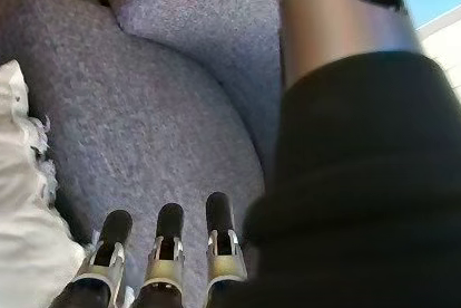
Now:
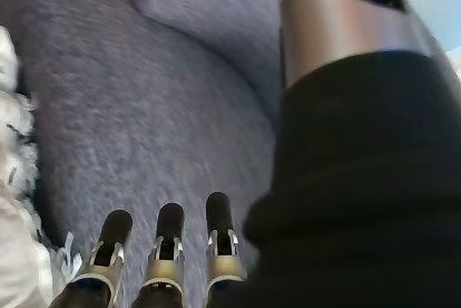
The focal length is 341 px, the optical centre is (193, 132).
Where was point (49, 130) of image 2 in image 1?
[67, 147]
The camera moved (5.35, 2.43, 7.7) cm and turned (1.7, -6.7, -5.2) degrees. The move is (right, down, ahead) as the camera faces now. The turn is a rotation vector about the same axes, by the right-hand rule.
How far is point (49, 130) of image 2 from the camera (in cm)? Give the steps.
Match in image 1: (67, 147)
Lens distortion: small
Without the rotation = (67, 147) rotated by (-1.7, 6.7, 5.2) degrees = (109, 147)
Parallax in x = 109 - 49 = 60 px
Pixels from centre = 109 - 193 = -84 px
Depth = (focal length * move right - pixels from centre * move ahead) / parallax = (341 * 5.35 - (-84) * 7.7) / 60 = (1824.35 - (-646.8)) / 60 = 2471.15 / 60 = 41.2 cm
